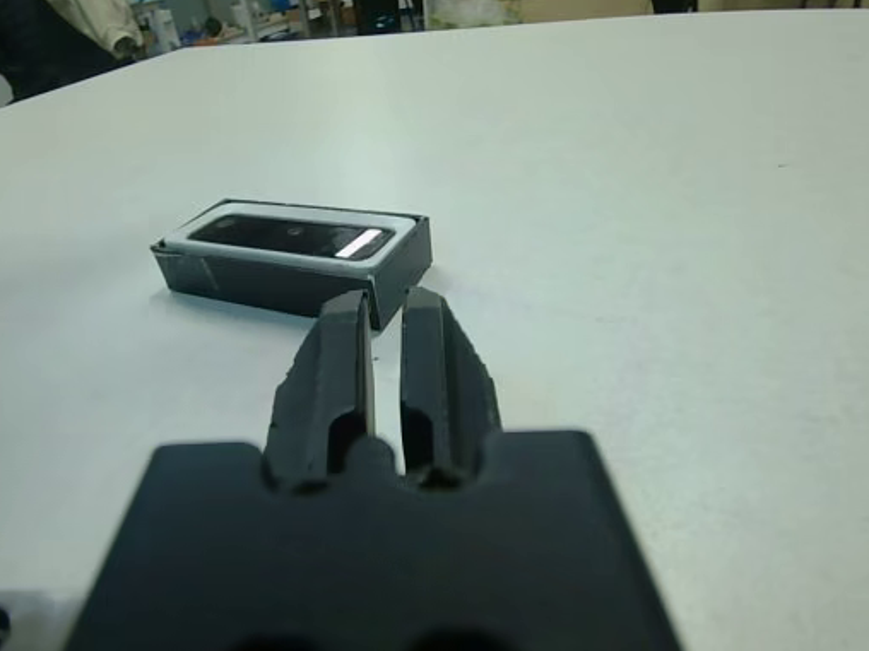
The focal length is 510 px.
- the box real-world length: 11.3 cm
